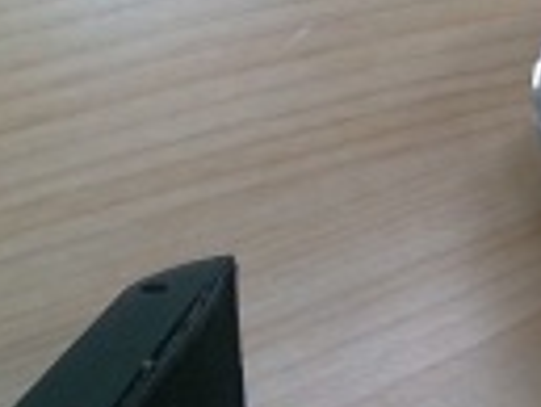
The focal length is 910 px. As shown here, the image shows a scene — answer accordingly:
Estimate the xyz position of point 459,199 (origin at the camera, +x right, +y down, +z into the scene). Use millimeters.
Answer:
(32, -1, 153)

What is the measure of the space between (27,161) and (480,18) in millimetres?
87

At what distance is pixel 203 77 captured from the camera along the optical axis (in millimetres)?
168

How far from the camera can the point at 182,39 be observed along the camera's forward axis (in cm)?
17.3

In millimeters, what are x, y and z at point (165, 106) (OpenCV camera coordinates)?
(-17, -16, 164)

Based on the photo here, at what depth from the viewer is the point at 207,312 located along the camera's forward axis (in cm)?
8.9

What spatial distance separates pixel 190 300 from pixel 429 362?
0.187 ft

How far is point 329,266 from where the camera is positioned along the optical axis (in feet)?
0.48

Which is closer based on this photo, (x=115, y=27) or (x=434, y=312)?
(x=434, y=312)

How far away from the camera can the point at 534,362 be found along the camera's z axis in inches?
5.31

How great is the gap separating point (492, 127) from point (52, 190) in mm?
75

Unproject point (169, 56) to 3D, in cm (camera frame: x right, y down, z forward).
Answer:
(-1.6, -2.6, 17.0)

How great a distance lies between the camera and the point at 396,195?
15.3cm

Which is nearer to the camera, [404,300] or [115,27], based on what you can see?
[404,300]

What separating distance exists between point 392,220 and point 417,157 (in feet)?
0.05

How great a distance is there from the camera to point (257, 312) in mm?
141

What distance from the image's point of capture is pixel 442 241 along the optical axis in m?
0.15

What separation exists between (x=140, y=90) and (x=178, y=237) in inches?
1.22

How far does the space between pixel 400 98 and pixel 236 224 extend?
0.129 feet

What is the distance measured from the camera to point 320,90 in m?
0.17

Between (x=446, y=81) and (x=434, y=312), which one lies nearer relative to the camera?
(x=434, y=312)
